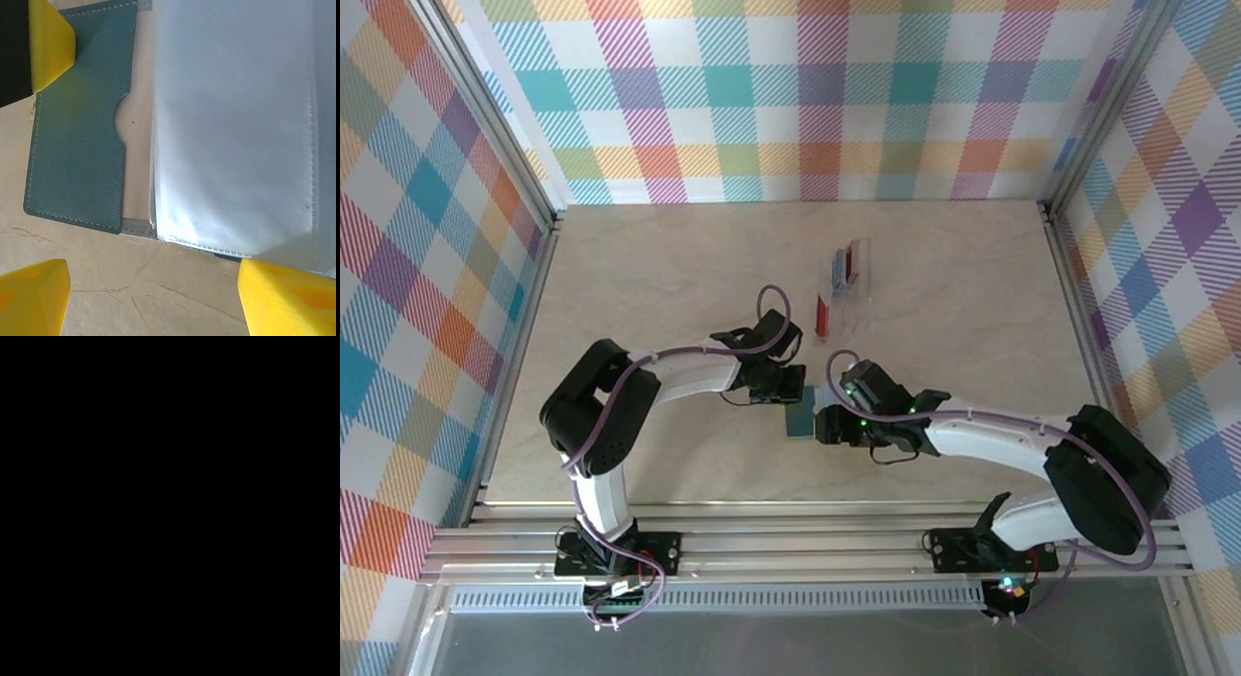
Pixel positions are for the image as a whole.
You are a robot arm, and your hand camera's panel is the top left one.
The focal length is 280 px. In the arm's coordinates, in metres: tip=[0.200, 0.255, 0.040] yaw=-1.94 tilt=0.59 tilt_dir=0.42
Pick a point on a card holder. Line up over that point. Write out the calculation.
Card holder: at (78, 140)
Spot straight below the gripper: (183, 244)
Error right in the picture ≈ -0.055 m
Error up in the picture ≈ 0.047 m
Picture right, in the arm's axes = (cos(yaw), sin(yaw)) = (cos(-1.94), sin(-1.94)) = (-0.361, -0.933)
Picture up, in the arm's axes = (-sin(yaw), cos(yaw)) = (0.933, -0.361)
Move = error right × picture right + error up × picture up = -0.055 × (-0.361, -0.933) + 0.047 × (0.933, -0.361) = (0.064, 0.034) m
Target = tip + move = (0.200, 0.255) + (0.064, 0.034) = (0.264, 0.289) m
Length of the move = √(0.064² + 0.034²) = 0.072 m
Already lined up (within 0.02 m)? 0.072 ≥ 0.02, so no
